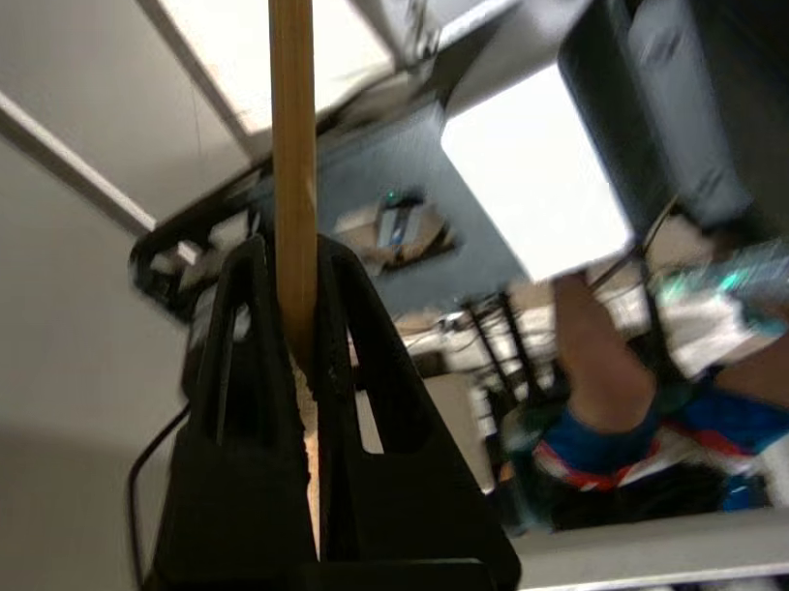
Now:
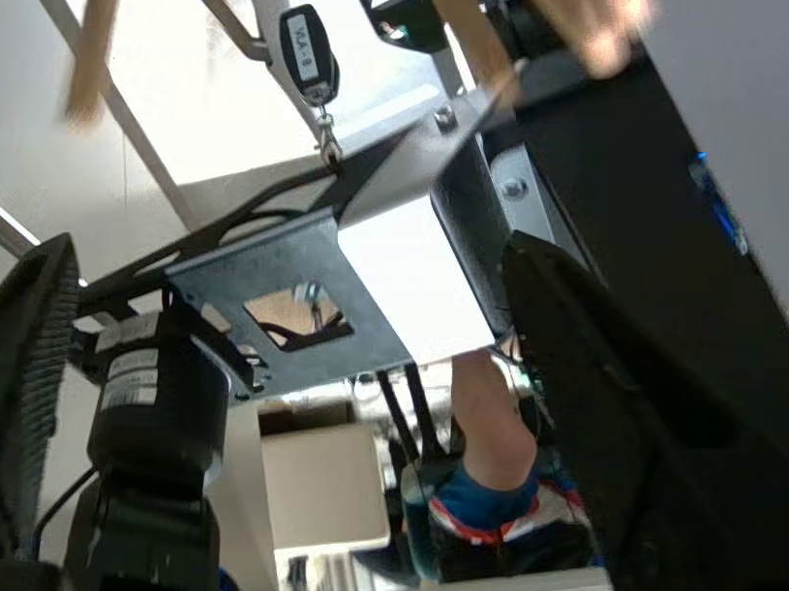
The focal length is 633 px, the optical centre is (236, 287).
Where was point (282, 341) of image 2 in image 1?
[379, 267]
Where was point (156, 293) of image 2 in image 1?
[241, 218]
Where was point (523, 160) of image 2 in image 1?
[676, 1]
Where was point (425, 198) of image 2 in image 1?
[551, 67]
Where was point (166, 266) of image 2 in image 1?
[253, 188]
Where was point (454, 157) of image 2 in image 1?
[581, 17]
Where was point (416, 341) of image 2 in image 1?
[536, 250]
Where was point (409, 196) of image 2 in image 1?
[530, 68]
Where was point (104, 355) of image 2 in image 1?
[189, 292]
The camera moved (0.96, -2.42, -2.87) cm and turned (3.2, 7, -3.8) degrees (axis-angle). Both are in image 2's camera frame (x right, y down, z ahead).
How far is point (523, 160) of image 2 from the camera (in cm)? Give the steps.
Same point in image 1: (676, 1)
Lens distortion: small
Corrected for the turn = (676, 1) rotated by (-3.2, -7, 3.8) degrees = (577, 86)
Shift in y = 86 - 160 = -74 px
Pixels from centre = 86 - 287 = -201 px
Depth = (focal length · move down - pixels from centre · move ahead) / shift = (633 · (-2.42) - (-201) · (-2.87)) / (-74) = (-1531.86 - 576.87) / (-74) = -2108.73 / (-74) = 28.5 cm
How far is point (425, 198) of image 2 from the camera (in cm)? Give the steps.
Same point in image 1: (551, 67)
Lens distortion: small
Corrected for the turn = (551, 67) rotated by (-3.2, -7, 3.8) degrees = (467, 133)
Shift in y = 133 - 198 = -65 px
Pixels from centre = 133 - 287 = -154 px
Depth = (focal length · move down - pixels from centre · move ahead) / shift = (633 · (-2.42) - (-154) · (-2.87)) / (-65) = (-1531.86 - 441.98) / (-65) = -1973.84 / (-65) = 30.4 cm
